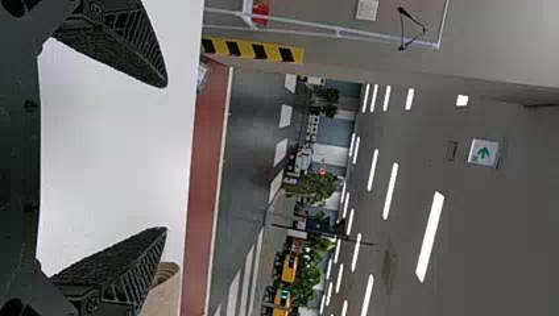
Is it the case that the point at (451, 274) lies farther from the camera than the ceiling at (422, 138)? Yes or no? No.
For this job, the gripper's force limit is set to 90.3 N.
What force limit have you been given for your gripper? 90.3 N
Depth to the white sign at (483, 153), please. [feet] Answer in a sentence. The white sign at (483, 153) appears at a camera distance of 9 ft.
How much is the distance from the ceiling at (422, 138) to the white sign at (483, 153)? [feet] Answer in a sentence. The distance of the ceiling at (422, 138) from the white sign at (483, 153) is about 7 ft.
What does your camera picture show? A sideways view of a large indoor space with long ceiling lights, a grey floor, plants and yellow machines, with your black gripper fingers over a white surface.
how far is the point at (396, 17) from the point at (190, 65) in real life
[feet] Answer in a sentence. The distance of the point at (190, 65) from the point at (396, 17) is about 6 ft.
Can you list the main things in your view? Gripper fingers, white surface, ceiling lights, exit sign, plants, yellow machines
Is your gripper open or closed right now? Open
